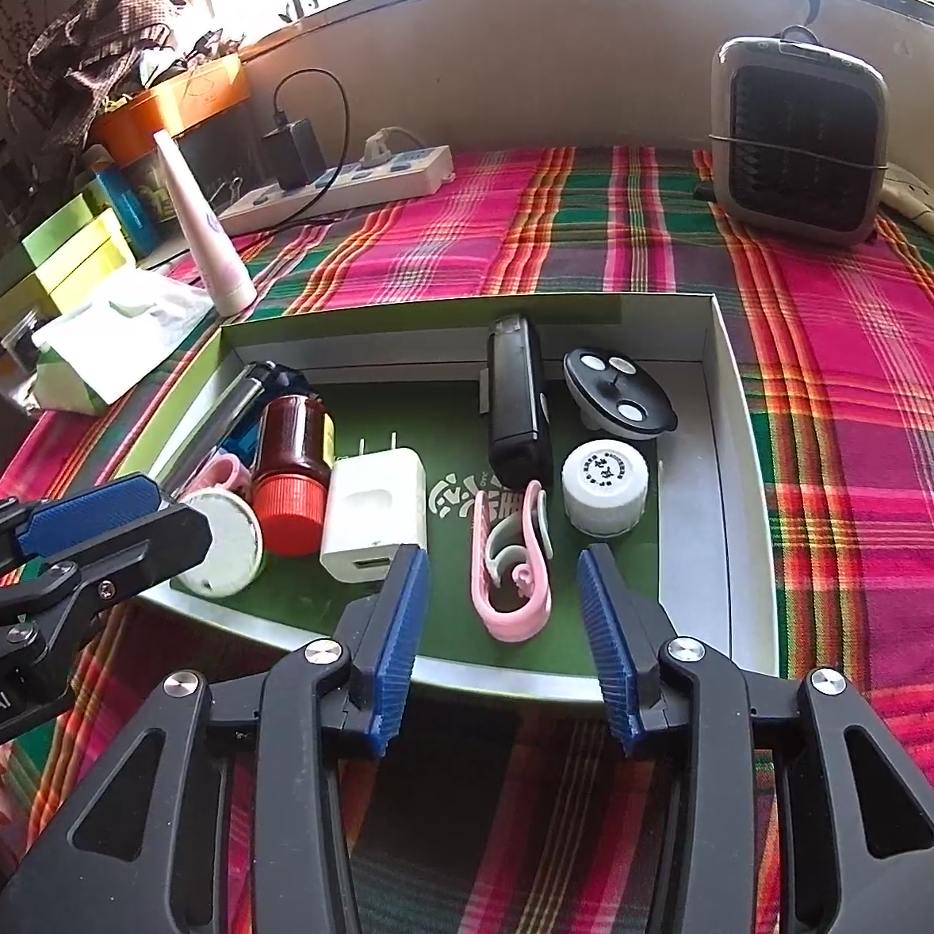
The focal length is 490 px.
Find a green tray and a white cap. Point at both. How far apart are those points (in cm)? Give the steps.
Green tray: pixel (729, 411), depth ≈ 15.1 cm
White cap: pixel (606, 486), depth ≈ 14.4 cm
Difference across the image ≈ 5.1 cm
Depth difference = 15.1 - 14.4 = 0.7 cm
Straight-line distance = sqrt(difference across the image^2 + depth difference^2) = sqrt(5.1^2 + 0.7^2) = 5.1 cm
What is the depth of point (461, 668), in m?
0.133
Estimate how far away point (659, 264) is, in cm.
25.8
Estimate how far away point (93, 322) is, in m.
0.269
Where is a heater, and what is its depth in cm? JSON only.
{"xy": [800, 141], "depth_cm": 21.2}
